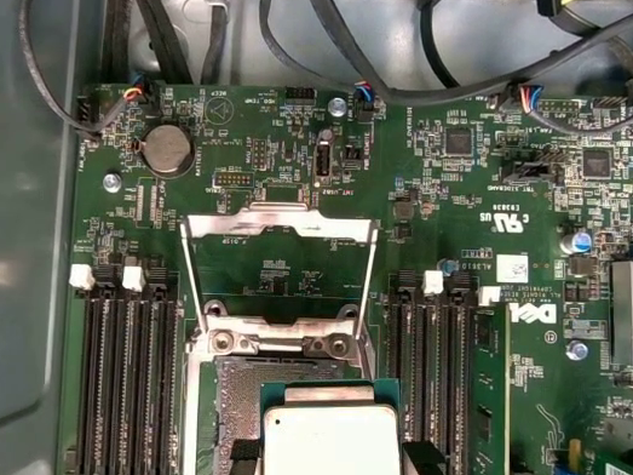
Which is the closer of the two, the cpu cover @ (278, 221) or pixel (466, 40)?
The nearer one is the cpu cover @ (278, 221).
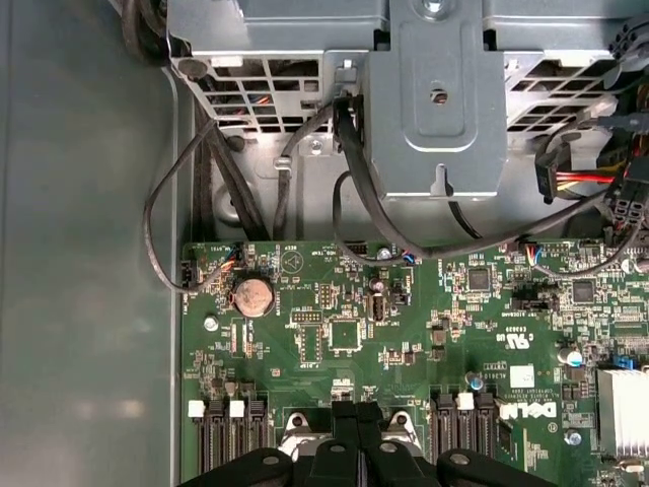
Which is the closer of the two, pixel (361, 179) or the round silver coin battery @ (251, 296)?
The nearer one is pixel (361, 179).
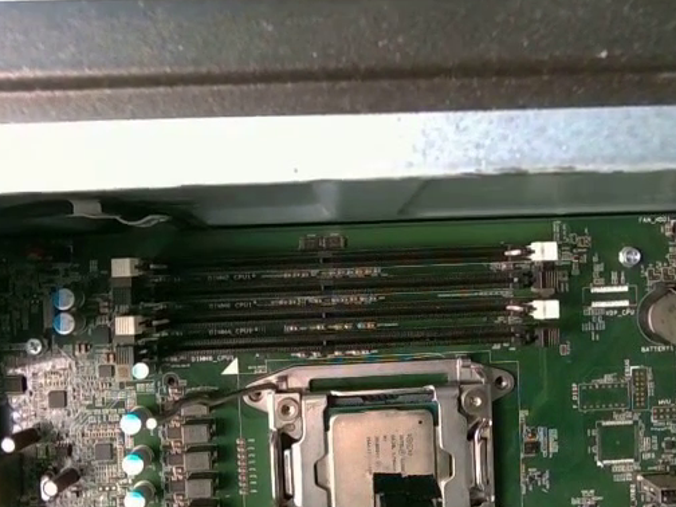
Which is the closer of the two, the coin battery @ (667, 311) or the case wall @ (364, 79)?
The nearer one is the case wall.
